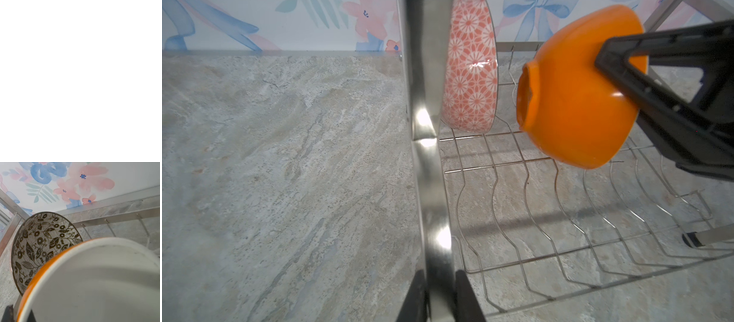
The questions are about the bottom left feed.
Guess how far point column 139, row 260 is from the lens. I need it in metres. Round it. roughly 0.12 metres
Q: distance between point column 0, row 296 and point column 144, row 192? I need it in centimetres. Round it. roughly 40 centimetres
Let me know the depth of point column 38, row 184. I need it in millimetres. roughly 399 millimetres
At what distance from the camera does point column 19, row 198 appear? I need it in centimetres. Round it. roughly 48 centimetres
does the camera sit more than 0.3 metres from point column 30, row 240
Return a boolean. false
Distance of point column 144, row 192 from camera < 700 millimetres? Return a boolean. true
